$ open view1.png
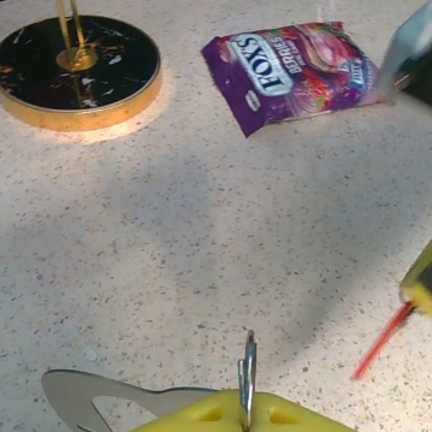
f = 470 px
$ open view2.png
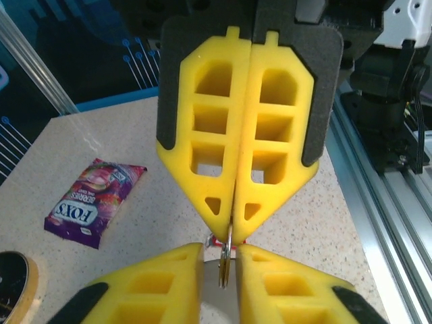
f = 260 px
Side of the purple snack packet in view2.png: left.
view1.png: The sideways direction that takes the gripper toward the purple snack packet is right.
